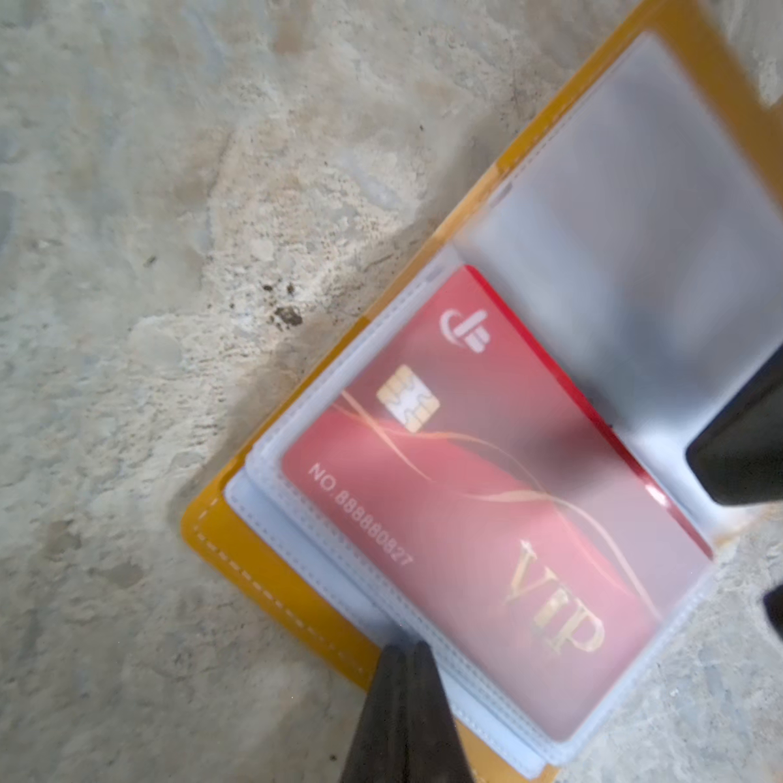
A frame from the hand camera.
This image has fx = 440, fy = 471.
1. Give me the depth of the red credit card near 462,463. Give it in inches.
Approx. 3.5 in.
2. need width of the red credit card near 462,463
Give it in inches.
Approx. 2.1 in.
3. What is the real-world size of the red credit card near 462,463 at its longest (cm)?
Approx. 8.5 cm.
